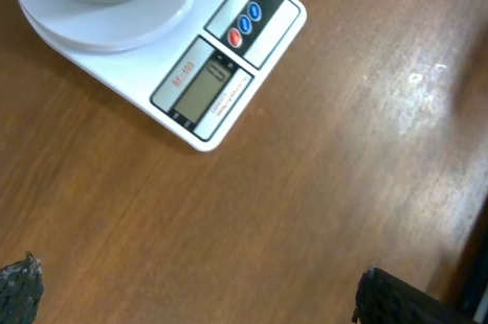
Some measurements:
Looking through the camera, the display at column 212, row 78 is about 26.6 centimetres away.
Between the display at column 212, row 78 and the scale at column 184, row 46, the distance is 3.3 centimetres.
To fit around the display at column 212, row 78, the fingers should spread 1.9 centimetres.
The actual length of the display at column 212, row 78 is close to 5.0 centimetres.
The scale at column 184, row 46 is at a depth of 26.5 centimetres.
